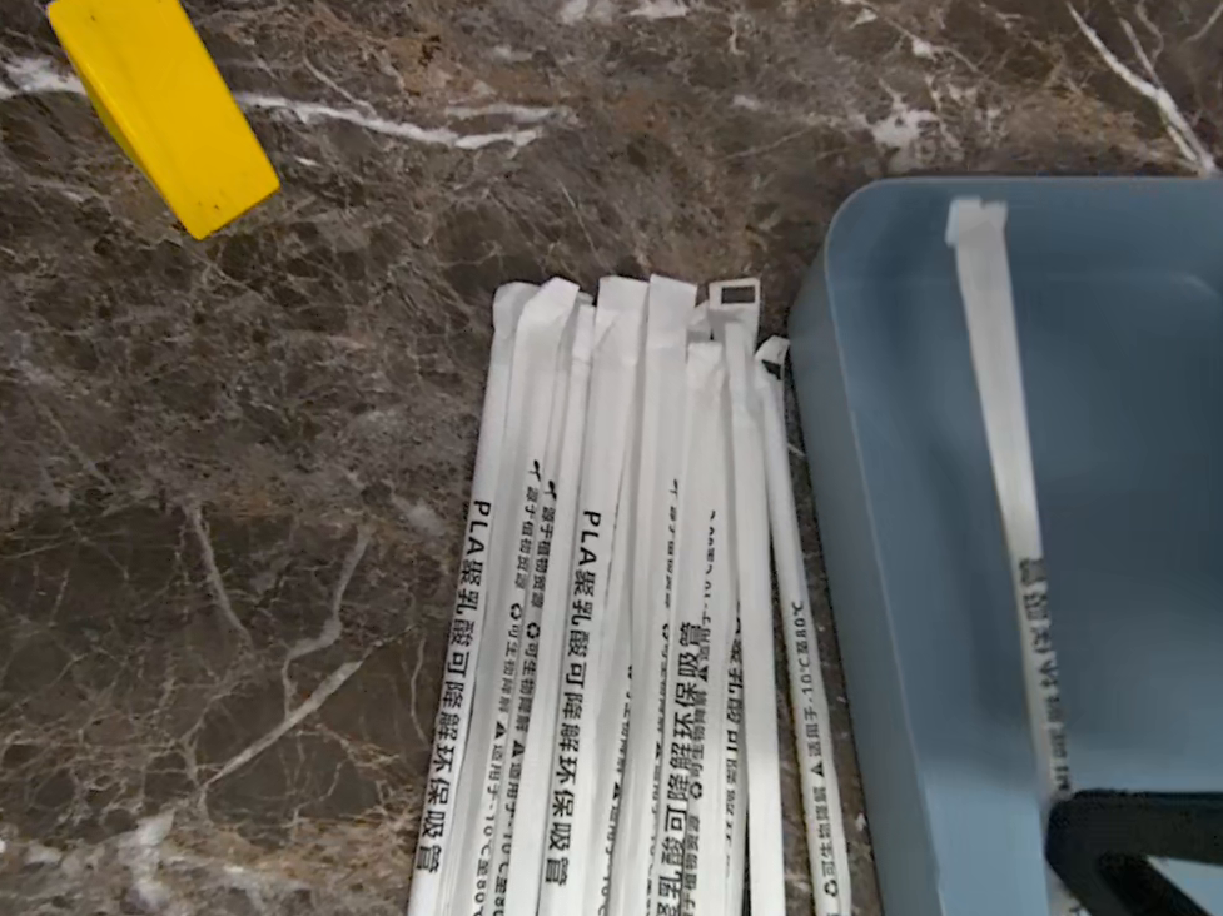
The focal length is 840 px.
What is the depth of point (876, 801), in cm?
23.1
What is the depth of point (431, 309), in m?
0.24
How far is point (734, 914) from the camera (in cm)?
22.3
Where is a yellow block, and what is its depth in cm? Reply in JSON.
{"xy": [137, 51], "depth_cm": 21.1}
